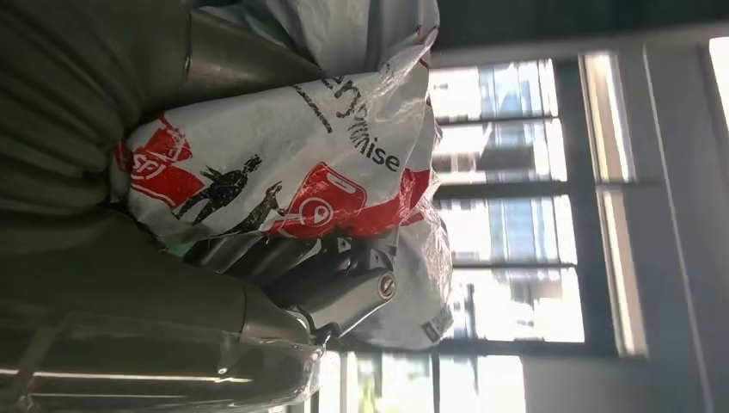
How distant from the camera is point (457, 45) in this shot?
43.8cm

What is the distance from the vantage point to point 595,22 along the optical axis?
0.423 m

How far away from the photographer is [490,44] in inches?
17.08

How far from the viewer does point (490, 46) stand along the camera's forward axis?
17.08 inches

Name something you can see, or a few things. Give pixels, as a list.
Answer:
- bag (291,171)
